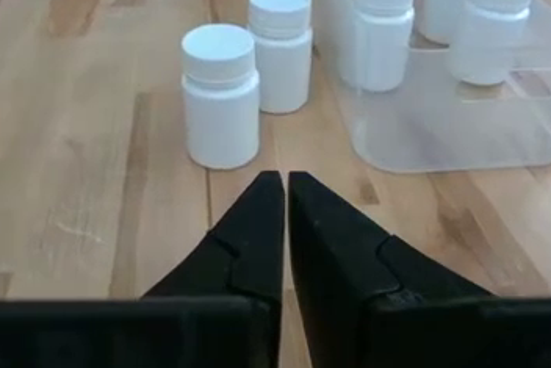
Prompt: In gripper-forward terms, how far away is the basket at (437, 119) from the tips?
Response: 13.8 centimeters

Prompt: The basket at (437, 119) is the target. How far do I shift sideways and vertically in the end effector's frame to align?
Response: Right 8.3 centimeters, down 3.6 centimeters

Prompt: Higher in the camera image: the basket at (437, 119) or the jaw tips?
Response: The basket at (437, 119)

